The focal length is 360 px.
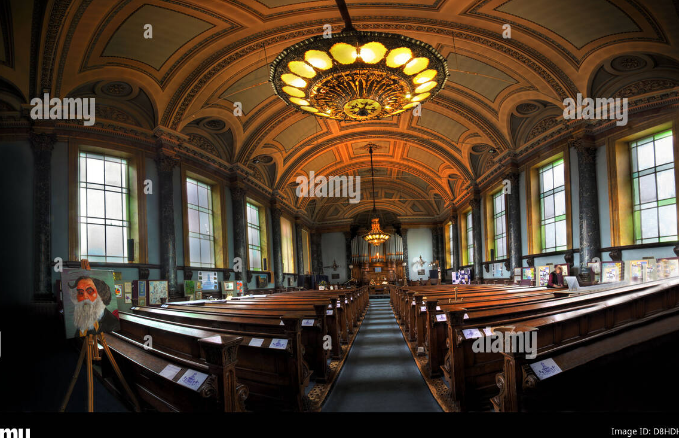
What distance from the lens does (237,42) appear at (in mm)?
7999

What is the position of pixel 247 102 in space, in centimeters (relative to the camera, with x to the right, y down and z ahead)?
(-284, -357, 1075)

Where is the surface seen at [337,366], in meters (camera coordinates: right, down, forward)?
(-0.03, 1.76, 4.27)

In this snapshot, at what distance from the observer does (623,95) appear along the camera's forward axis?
26.2 ft

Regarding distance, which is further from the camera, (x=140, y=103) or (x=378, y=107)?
(x=140, y=103)

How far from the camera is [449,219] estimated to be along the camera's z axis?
70.9 feet

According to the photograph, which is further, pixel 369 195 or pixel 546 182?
pixel 369 195

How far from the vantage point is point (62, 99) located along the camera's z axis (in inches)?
269

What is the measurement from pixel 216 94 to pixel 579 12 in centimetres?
804

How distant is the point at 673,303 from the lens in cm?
387

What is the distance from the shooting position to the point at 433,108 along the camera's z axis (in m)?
12.5

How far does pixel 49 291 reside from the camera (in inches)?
257

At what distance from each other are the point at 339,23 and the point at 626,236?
7.99 meters

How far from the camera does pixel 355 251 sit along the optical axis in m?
24.9

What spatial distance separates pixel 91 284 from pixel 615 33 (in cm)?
844

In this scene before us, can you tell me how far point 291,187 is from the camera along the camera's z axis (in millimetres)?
18630

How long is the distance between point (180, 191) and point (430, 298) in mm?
7665

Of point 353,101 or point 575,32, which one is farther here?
point 575,32

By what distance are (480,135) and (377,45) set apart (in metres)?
9.09

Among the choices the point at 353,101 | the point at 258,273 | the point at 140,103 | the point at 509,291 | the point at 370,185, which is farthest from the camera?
the point at 370,185

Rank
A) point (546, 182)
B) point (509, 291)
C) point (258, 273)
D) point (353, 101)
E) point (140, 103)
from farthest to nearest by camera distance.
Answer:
point (258, 273) → point (546, 182) → point (140, 103) → point (509, 291) → point (353, 101)

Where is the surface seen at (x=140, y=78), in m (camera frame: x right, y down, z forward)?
(-4.55, -3.22, 7.96)
